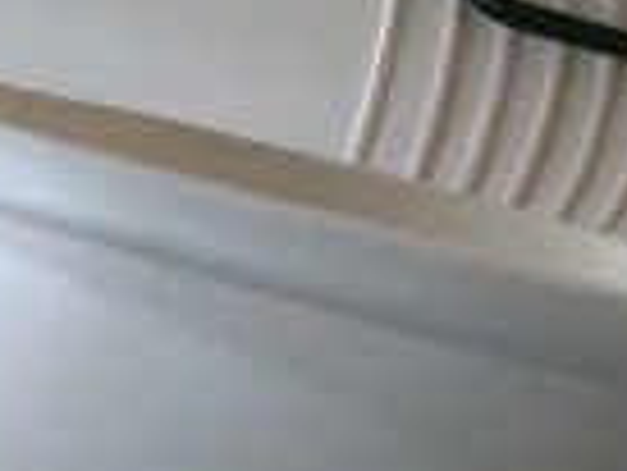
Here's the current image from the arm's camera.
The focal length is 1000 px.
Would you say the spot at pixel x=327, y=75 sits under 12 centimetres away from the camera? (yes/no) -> no
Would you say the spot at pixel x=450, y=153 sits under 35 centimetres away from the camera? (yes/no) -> yes
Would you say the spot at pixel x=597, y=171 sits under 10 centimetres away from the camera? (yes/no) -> no
